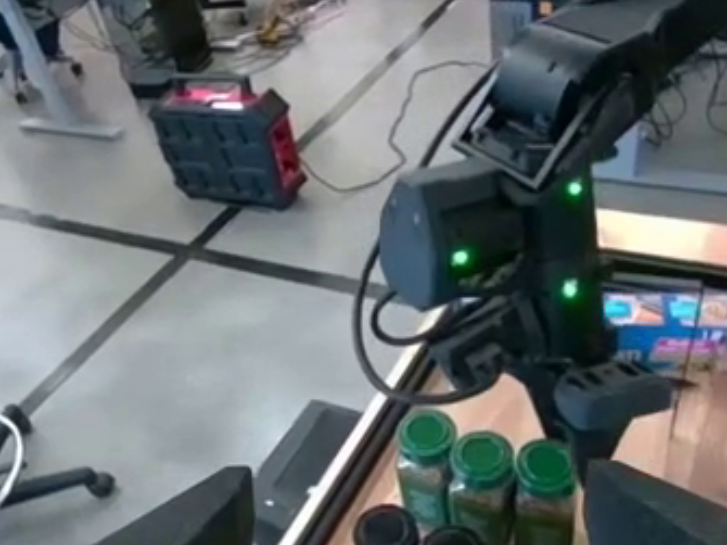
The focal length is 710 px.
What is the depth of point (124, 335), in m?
2.243
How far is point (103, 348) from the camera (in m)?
2.212
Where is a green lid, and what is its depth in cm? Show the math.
Pixel: (428, 428)
Edges: (398, 436), (454, 436)
Apparent size = 454 − 398 = 56 px
True size ≈ 4.1 cm
Depth = focal length × true size / apparent size = 710 × 4.1 / 56 = 52.0 cm
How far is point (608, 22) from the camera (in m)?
0.363
